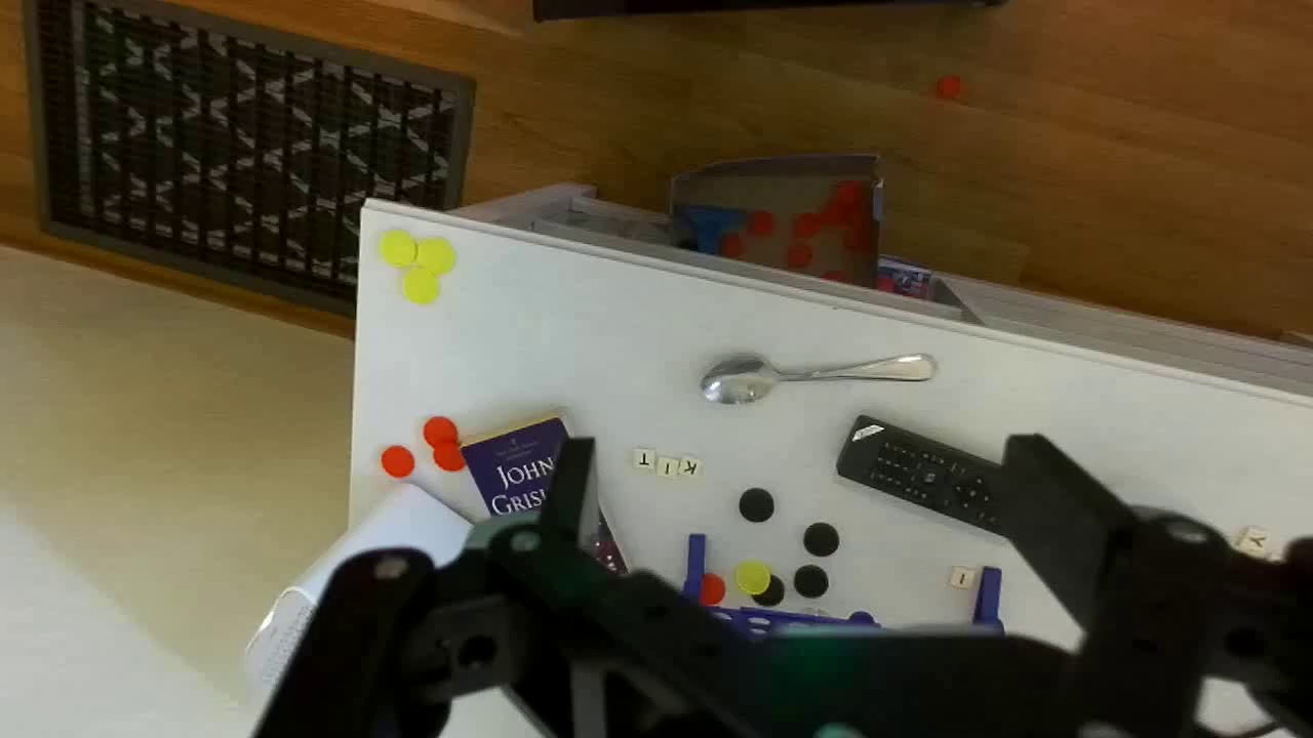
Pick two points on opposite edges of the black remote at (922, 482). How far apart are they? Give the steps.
Physical size ≈ 5.7 cm
Edge pixels: (914, 504), (937, 442)
Apparent size = √((937 - 914)² + (504 - 442)²) = 66 px
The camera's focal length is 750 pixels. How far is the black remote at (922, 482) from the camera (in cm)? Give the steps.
Distance = focal length × physical size / apparent size = 750 × 5.7 / 66 = 64.8 cm
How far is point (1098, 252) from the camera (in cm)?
113.8
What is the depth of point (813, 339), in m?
0.626
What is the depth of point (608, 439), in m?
0.690
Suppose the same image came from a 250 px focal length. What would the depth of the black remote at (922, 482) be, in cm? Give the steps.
Distance = focal length × physical size / apparent size = 250 × 5.7 / 66 = 21.6 cm
